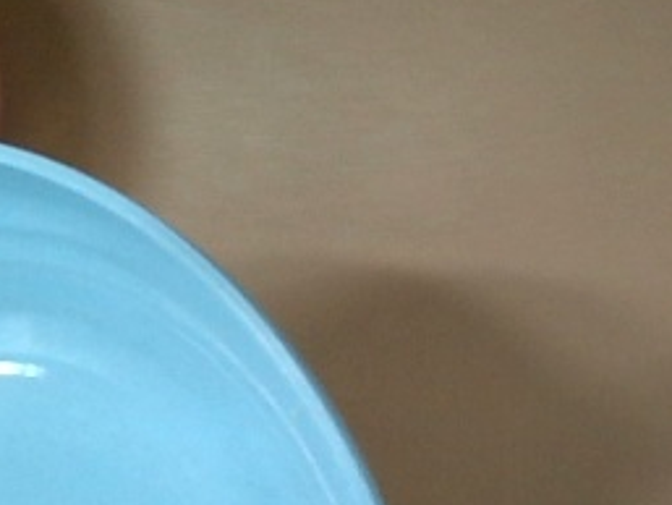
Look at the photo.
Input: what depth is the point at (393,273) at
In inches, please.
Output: approx. 12.0 in
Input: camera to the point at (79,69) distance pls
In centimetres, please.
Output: approx. 33.3 cm
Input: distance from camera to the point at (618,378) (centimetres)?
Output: approx. 28.4 cm
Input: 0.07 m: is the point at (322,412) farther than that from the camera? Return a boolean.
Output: true
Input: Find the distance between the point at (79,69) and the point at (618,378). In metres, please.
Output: approx. 0.188 m
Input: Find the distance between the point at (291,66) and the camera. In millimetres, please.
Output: approx. 314 mm
